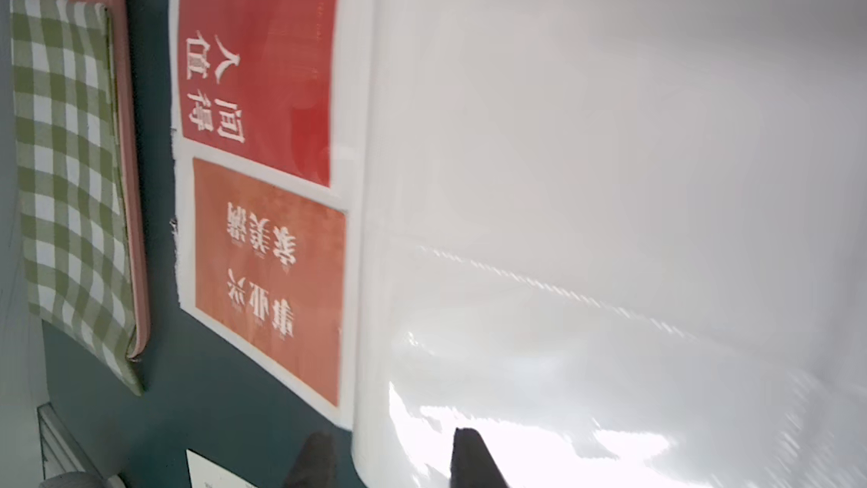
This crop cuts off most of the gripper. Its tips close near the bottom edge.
I'd like the distance from the camera to the orange card at [267, 275]. Report lengths in cm. Format: JSON -> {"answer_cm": 30.6}
On which side, left or right, of the fingers is the orange card at [267, 275]? Format: JSON -> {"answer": "left"}
